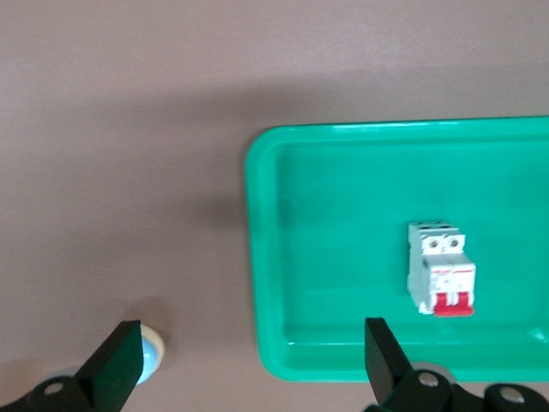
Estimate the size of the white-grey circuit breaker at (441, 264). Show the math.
Physical size: about 8.3 cm
Opposite edges: (441, 223), (441, 316)
Apparent size = 316 - 223 = 93 px
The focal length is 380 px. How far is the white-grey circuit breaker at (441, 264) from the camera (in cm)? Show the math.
Depth = focal length * physical size / apparent size = 380 * 8.3 / 93 = 33.9 cm
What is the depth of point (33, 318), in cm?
42.2
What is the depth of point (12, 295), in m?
0.41
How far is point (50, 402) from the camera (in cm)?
9.7
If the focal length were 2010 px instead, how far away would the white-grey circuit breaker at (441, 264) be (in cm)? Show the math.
Depth = focal length * physical size / apparent size = 2010 * 8.3 / 93 = 179.4 cm
